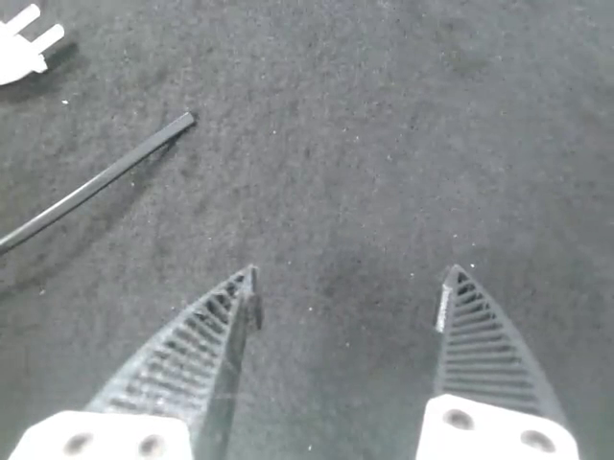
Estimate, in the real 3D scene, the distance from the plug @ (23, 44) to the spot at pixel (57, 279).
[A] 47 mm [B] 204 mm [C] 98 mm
[C] 98 mm
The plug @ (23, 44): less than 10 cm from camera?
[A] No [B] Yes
[A] No
